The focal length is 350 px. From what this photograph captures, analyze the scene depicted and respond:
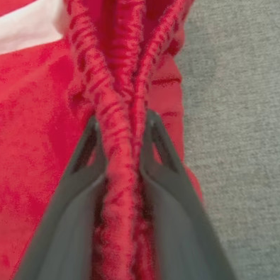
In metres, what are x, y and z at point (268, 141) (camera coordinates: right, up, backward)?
(0.047, 0.000, -0.135)

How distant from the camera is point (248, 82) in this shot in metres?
0.140

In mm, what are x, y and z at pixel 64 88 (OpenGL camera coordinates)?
(-30, 21, -137)

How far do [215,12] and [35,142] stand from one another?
0.305 ft

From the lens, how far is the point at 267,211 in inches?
5.13

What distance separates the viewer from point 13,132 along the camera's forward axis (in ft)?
0.447

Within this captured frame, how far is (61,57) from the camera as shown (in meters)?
0.140

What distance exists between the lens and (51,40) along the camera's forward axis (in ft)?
0.471

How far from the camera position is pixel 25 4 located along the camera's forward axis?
147 millimetres

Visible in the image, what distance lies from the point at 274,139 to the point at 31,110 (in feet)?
0.308

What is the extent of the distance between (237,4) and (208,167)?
71mm

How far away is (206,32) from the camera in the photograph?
0.146 meters

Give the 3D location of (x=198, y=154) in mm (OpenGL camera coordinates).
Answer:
(22, -5, -136)

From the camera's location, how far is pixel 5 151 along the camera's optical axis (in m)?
0.135

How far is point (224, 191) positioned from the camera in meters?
0.133
